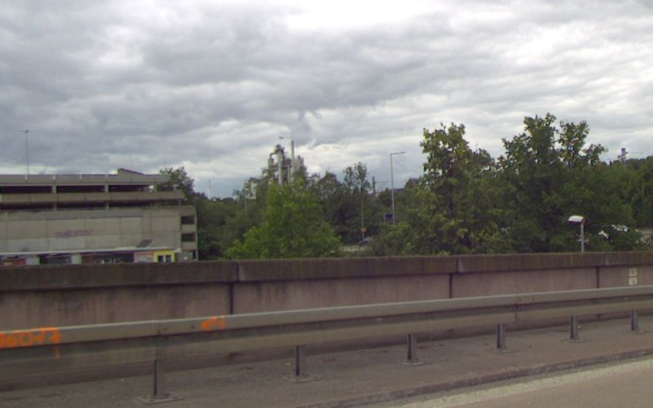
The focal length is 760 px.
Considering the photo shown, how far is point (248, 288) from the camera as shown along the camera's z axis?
7.86 m

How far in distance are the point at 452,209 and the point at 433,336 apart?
101 ft

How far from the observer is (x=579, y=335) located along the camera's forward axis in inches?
359

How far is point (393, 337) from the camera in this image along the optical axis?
348 inches

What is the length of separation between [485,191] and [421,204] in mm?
3303

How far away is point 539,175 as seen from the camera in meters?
41.6

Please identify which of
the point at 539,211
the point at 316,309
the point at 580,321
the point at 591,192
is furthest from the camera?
the point at 539,211

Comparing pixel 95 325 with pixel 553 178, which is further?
pixel 553 178

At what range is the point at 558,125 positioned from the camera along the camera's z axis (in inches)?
1687

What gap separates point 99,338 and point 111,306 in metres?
1.35

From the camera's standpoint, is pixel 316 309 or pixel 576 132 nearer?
pixel 316 309

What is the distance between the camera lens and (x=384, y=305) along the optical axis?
7116mm

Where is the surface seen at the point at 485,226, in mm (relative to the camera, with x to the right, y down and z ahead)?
(7843, 1064, 36492)

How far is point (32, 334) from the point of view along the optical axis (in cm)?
549

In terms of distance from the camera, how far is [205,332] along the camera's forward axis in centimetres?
622

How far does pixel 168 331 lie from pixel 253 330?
73cm

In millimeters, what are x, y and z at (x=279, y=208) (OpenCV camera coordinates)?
(-2041, 232, 35381)

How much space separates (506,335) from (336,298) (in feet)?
6.59

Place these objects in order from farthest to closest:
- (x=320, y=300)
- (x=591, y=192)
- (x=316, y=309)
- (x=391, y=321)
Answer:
(x=591, y=192) → (x=320, y=300) → (x=391, y=321) → (x=316, y=309)

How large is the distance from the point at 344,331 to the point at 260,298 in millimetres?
1340

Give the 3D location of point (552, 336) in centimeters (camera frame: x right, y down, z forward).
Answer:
(282, 159, 910)

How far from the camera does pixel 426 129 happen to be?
39363mm

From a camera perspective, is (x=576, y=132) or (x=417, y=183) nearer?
(x=417, y=183)
